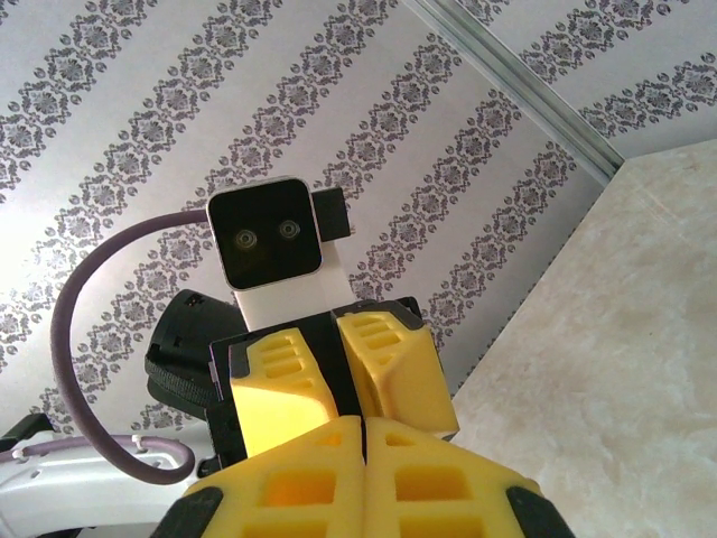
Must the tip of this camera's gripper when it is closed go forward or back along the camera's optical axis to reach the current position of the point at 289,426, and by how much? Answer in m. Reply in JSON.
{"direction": "forward", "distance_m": 0.024}

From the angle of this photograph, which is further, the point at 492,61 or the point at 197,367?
the point at 492,61

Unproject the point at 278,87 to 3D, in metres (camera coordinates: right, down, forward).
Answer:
(-0.123, -0.285, 0.675)

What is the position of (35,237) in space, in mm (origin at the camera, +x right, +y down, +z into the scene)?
(-475, -54, 641)

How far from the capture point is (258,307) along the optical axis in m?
0.191

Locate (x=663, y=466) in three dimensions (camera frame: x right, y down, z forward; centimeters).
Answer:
(24.8, 15.7, 35.4)

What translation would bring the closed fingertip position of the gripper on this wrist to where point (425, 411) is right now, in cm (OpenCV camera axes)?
(1.7, 0.2, 2.7)

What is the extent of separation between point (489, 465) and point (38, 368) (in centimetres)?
78.2

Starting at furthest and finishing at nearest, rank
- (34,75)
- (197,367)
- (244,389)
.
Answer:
1. (34,75)
2. (197,367)
3. (244,389)

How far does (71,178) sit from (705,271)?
0.810m

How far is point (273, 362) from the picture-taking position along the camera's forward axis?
0.447 ft

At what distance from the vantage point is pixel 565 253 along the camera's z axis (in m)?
0.680

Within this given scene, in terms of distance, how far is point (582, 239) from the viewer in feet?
2.185

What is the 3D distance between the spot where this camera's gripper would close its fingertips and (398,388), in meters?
0.027

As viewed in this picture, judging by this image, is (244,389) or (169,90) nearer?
(244,389)

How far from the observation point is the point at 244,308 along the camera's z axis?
0.191 meters

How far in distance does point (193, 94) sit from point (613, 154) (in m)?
0.682

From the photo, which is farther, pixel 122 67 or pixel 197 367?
pixel 122 67

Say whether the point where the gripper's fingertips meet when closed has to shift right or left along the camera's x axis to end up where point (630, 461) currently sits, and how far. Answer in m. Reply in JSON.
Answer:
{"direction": "right", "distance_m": 0.236}

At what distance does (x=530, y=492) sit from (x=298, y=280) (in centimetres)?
14.1

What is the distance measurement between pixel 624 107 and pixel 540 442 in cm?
49.1

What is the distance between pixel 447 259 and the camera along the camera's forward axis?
741 mm

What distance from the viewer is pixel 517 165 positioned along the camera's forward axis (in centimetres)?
74.3

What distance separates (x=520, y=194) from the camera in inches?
29.50

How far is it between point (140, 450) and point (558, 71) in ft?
2.354

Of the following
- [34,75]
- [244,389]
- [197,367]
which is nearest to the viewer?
[244,389]

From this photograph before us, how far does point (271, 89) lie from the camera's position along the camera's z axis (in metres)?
0.673
